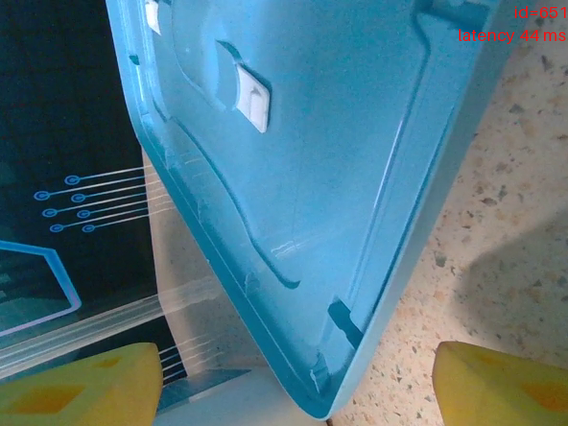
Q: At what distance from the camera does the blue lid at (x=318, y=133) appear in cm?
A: 12.8
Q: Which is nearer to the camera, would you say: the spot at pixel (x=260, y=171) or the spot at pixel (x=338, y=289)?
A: spot at pixel (x=338, y=289)
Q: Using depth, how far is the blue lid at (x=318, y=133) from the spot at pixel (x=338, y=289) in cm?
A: 6.0
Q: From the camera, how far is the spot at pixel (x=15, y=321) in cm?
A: 66.9
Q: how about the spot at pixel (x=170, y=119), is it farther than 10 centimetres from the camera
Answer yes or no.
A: yes
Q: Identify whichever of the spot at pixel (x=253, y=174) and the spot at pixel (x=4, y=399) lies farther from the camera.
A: spot at pixel (x=253, y=174)
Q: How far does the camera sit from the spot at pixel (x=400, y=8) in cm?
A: 8.6
